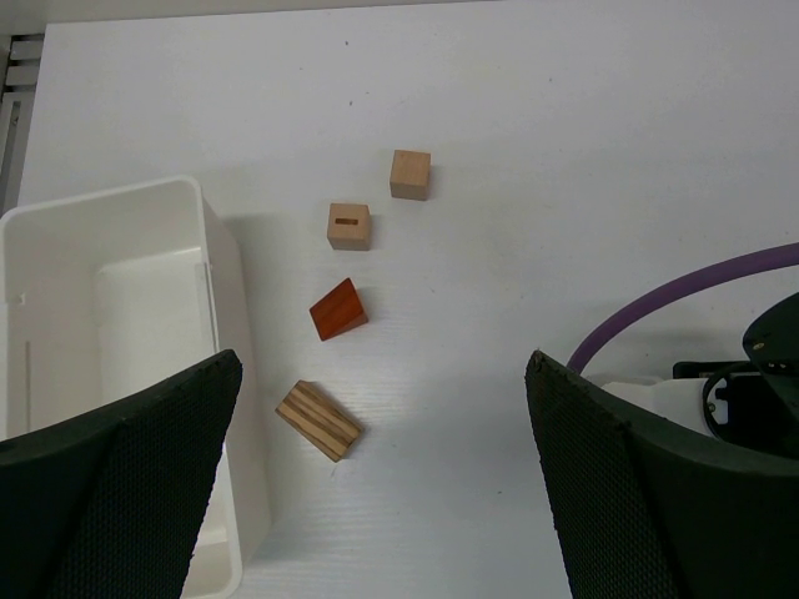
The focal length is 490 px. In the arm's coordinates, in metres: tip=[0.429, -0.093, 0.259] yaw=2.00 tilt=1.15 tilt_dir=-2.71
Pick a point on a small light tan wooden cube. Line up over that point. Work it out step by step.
Small light tan wooden cube: at (347, 224)
Where the gripper would land: (398, 409)
Offset right in the image ≈ -0.040 m
Offset up in the image ≈ 0.140 m
Image right, in the arm's axes = (cos(yaw), sin(yaw)) = (cos(2.00), sin(2.00)) = (-0.416, 0.909)
Image up, in the arm's axes = (-sin(yaw), cos(yaw)) = (-0.909, -0.416)
Move = offset right * image right + offset up * image up = -0.040 * (-0.416, 0.909) + 0.140 * (-0.909, -0.416) = (-0.111, -0.095) m
Target = tip + move = (0.429, -0.093) + (-0.111, -0.095) = (0.318, -0.188) m
Distance to move = sqrt((-0.111)^2 + (-0.095)^2) = 0.146 m
Lined up before moving (within 0.02 m)? 0.146 >= 0.02, so no
